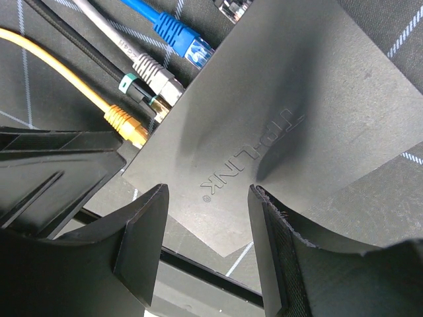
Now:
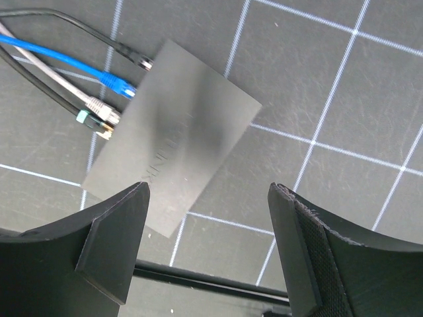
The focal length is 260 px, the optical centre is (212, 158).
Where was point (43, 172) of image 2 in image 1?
hidden
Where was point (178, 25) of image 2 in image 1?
out of view
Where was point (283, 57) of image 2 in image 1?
out of view
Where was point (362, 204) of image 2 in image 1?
out of view
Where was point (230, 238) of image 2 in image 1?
hidden
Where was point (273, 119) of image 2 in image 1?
out of view
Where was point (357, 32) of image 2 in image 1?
out of view
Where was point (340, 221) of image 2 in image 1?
on the gripper
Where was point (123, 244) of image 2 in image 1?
on the gripper
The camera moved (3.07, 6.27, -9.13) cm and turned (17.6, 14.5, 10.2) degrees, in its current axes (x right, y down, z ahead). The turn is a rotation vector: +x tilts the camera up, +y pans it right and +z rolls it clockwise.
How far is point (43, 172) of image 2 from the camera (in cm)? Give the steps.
In image 1: hidden, so can't triangulate
Depth: about 26.3 cm
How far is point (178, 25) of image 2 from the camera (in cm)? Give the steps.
In image 1: out of view, so can't triangulate
Depth: about 23.2 cm
